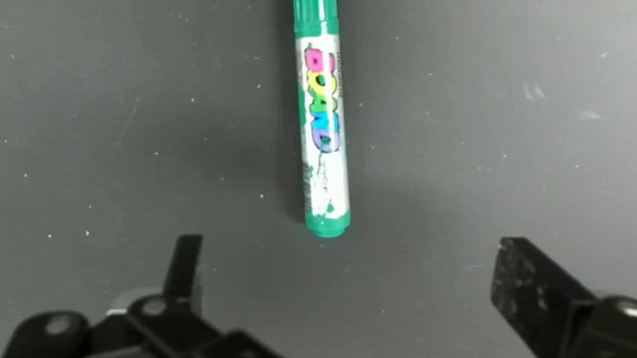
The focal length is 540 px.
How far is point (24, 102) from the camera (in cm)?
23.6
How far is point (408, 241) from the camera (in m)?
0.26
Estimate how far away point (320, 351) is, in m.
0.28
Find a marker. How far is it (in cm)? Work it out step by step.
Position in the image: (322, 101)
Edge pixels: (298, 91), (341, 88)
Size in the image = sqrt((341 - 298)**2 + (91 - 88)**2) = 43 px
Physical size ~ 1.7 cm
Distance from the camera = focal length * physical size / size in the image = 540 * 1.7 / 43 = 21.3 cm
